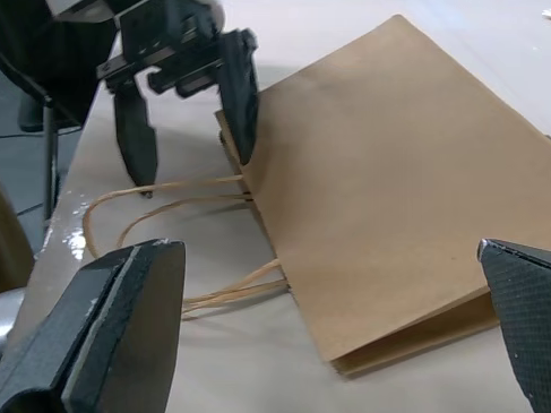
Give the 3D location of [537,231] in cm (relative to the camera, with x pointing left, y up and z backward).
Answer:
(-10.0, -0.9, -16.7)

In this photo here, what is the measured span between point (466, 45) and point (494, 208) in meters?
0.316

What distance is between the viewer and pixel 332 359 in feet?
0.575

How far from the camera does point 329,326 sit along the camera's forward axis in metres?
0.184

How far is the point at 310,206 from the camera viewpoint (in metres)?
0.228

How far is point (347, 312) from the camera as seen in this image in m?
0.184

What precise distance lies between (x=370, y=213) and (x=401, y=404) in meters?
0.083

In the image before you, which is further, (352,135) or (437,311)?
(352,135)

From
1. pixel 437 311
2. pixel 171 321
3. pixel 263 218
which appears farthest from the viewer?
pixel 263 218

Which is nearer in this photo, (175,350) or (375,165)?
(175,350)

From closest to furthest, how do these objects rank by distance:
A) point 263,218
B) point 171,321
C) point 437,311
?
1. point 171,321
2. point 437,311
3. point 263,218

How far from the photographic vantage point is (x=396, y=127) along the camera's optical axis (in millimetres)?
237

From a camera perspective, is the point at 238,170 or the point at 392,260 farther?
the point at 238,170

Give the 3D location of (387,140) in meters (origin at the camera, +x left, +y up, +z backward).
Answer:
(-0.059, 0.034, -0.233)

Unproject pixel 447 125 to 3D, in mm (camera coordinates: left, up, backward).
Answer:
(-87, 41, -224)

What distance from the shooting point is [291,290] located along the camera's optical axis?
20.8 centimetres

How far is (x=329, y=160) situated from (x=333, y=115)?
0.034 meters

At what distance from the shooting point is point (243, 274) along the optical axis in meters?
0.230

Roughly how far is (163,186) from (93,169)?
60mm

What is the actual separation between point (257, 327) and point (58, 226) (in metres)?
0.142

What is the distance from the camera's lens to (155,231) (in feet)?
0.841

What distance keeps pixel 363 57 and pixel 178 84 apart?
119 mm

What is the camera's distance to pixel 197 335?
0.205 m
